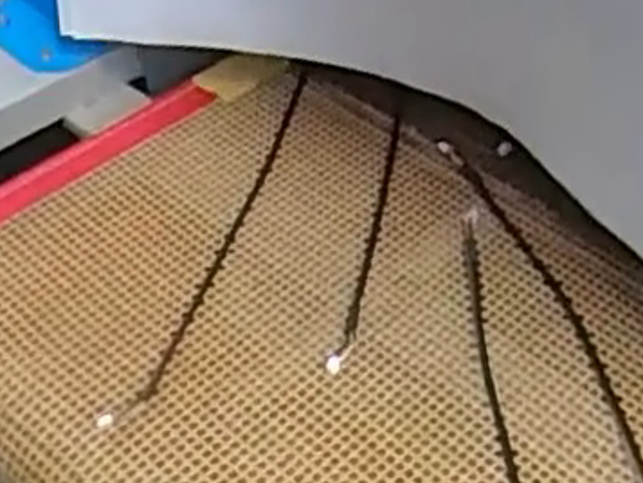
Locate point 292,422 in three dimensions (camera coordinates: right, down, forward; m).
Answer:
(-0.012, 0.075, 0.491)

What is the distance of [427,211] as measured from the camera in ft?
1.899

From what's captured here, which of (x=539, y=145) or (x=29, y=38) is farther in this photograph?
(x=29, y=38)

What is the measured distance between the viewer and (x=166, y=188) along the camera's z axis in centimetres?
58.9

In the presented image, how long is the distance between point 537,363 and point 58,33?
311 mm

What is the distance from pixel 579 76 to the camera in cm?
49.5

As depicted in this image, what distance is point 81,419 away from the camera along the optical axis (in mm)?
492

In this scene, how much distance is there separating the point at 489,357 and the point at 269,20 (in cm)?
19.4

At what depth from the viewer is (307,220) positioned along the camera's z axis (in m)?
0.575

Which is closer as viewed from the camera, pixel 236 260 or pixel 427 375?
pixel 427 375

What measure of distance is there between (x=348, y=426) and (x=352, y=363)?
0.033m

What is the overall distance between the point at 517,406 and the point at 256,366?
113 millimetres

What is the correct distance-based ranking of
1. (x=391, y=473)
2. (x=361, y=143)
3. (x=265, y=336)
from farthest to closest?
(x=361, y=143) > (x=265, y=336) > (x=391, y=473)

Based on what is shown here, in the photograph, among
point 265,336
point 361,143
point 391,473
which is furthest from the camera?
point 361,143

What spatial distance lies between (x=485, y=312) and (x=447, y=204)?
72 mm

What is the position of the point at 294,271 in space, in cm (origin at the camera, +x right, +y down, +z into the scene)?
(-1.3, 1.4, 55.0)

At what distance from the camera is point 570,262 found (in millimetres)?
556

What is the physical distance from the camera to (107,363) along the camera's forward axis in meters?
0.510

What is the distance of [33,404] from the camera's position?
504 mm

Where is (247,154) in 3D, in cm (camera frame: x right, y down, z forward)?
(-3.8, -4.5, 60.6)

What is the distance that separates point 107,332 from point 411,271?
0.141 metres

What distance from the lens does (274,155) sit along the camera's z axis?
0.605 meters

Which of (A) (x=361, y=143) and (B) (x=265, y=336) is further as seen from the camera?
(A) (x=361, y=143)
